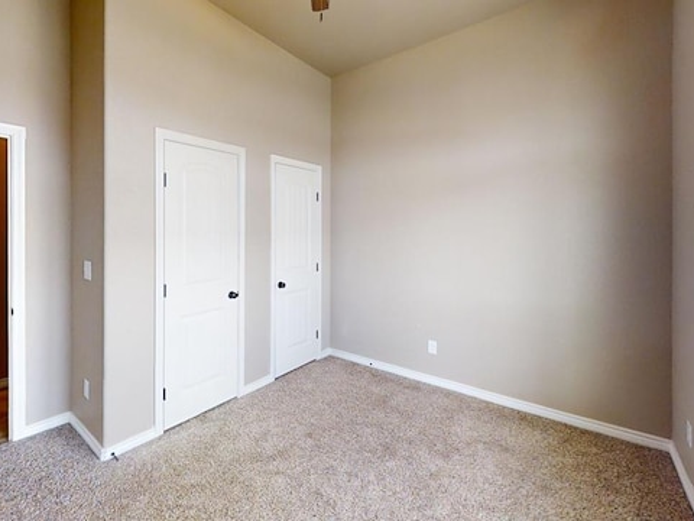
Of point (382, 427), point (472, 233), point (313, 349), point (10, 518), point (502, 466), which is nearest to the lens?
point (10, 518)

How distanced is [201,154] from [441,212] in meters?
2.10

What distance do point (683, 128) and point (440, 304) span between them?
2021 mm

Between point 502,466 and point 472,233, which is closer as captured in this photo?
point 502,466

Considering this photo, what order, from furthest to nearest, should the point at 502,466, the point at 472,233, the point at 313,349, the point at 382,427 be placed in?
the point at 313,349 → the point at 472,233 → the point at 382,427 → the point at 502,466

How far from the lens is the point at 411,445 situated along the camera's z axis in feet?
8.25

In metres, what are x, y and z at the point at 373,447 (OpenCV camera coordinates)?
(0.17, 1.24, 2.47)

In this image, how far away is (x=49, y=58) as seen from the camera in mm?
2517

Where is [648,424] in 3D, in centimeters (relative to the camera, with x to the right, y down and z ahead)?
(200, 109, 254)

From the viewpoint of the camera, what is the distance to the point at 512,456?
2.40m

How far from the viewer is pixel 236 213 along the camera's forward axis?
10.2 ft

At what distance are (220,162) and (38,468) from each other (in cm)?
234

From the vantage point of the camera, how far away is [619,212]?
2.59 metres

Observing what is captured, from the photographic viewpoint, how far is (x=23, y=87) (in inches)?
94.6

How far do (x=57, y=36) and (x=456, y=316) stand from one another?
3755 millimetres

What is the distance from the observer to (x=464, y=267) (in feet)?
10.8

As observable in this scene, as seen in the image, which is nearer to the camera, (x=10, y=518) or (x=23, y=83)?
(x=10, y=518)

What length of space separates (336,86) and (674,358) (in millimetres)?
3777

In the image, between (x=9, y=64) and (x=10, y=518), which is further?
(x=9, y=64)

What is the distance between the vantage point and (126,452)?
235 cm

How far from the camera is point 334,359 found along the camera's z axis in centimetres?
415

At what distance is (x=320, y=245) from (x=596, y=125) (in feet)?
8.57

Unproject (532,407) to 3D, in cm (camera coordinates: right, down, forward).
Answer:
(146, 116, 299)
